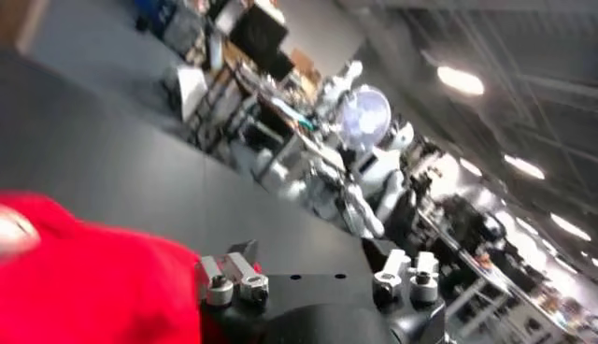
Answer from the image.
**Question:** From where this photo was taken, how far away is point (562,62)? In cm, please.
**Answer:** 351.9 centimeters

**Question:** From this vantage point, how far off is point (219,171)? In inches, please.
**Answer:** 23.0 inches

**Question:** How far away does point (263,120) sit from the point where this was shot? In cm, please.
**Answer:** 408.0 centimeters

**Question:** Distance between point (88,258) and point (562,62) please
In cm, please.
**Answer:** 478.4 centimeters

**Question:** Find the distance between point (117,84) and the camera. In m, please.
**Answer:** 2.710 meters

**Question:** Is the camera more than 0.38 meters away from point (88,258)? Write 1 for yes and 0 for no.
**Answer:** 0

